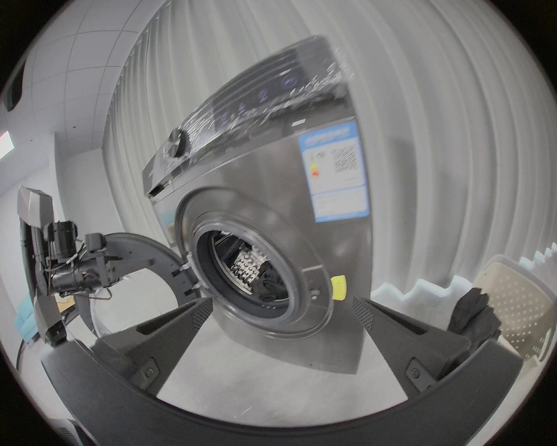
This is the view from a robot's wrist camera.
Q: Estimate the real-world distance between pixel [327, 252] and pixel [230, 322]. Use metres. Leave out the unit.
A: 0.510
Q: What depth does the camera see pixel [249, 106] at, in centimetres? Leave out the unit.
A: 16.4
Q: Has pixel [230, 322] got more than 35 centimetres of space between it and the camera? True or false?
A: true
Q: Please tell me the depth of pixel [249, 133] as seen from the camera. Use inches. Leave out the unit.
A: 7.2
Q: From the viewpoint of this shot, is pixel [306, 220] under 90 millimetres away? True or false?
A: false
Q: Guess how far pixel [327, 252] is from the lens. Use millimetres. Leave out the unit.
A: 214
